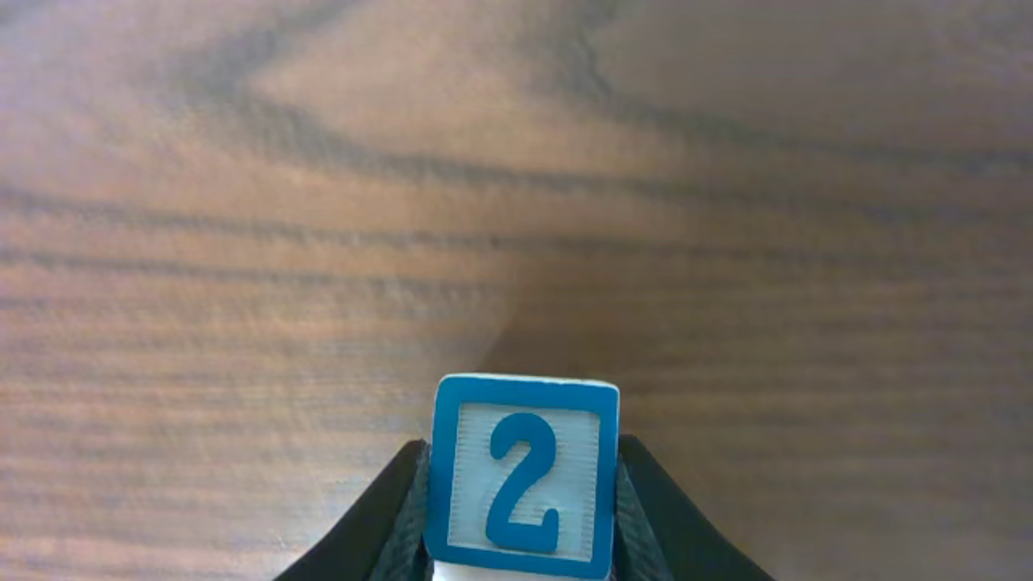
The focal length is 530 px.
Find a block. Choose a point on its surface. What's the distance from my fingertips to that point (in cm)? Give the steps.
Where the fingertips would meet: pixel (510, 480), depth ≈ 9.5 cm
Block: pixel (525, 428), depth ≈ 8.1 cm
Ahead = object depth - fingertip depth = 8.1 - 9.5 = -1.4 cm
Right of the fingertips ≈ 0.2 cm
Down from the fingertips ≈ -1.3 cm
Distance = √(ahead² + right² + down²) = √((-1.4)² + 0.2² + (-1.3)²) = 1.9 cm
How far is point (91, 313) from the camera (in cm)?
13.1
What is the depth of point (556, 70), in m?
0.126
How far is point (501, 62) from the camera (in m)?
0.128
